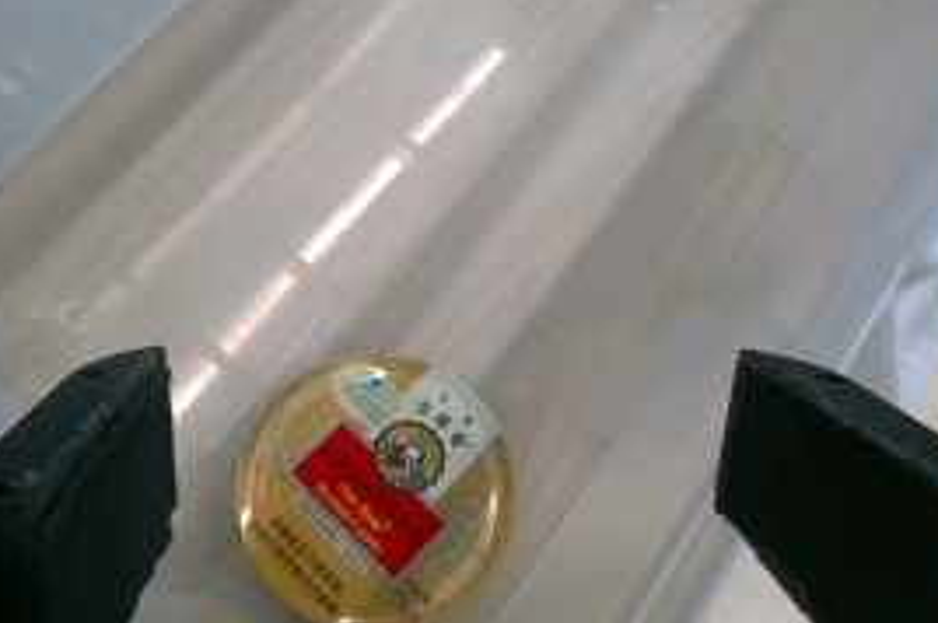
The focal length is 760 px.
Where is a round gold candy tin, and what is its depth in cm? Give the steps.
Pixel: (372, 474)
Edge pixels: (236, 495), (512, 495)
Span in pixels = 512 - 236 = 276 px
True span: about 6.9 cm
Depth = focal length * true span / span in pixels = 760 * 6.9 / 276 = 19.0 cm
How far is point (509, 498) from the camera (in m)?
0.191
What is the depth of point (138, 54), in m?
0.254
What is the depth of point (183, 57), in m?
0.254
